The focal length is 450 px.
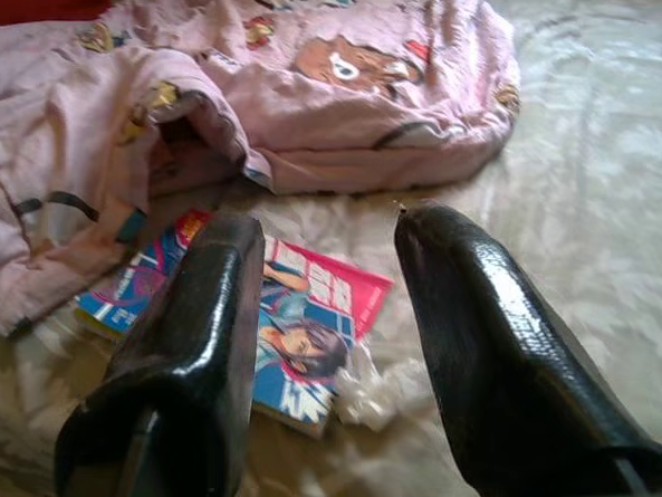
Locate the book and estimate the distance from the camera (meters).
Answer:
(297, 323), 0.348 meters

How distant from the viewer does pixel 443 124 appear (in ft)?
1.678

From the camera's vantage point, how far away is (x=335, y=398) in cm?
30.2

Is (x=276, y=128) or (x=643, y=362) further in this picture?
(x=276, y=128)

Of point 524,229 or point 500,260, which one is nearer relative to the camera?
point 500,260

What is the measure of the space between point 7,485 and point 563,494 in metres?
0.540

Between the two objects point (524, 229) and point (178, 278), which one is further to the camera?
point (524, 229)

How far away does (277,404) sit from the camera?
0.293m

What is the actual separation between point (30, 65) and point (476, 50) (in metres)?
0.647

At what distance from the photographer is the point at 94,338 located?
35.2 cm

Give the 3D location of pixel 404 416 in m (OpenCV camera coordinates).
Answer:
(0.050, 0.114, 0.305)

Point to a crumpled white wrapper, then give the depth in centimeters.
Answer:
[370, 395], 30.2 centimeters

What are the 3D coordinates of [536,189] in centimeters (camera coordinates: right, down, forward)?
(23.0, -6.6, 50.3)

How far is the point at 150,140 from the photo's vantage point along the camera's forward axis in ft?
1.226

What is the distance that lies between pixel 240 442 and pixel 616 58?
0.940 m

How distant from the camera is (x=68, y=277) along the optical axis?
0.369 m

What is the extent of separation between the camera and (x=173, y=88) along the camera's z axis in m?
0.381

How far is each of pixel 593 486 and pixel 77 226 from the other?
0.430 meters

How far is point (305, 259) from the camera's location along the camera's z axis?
40.1cm
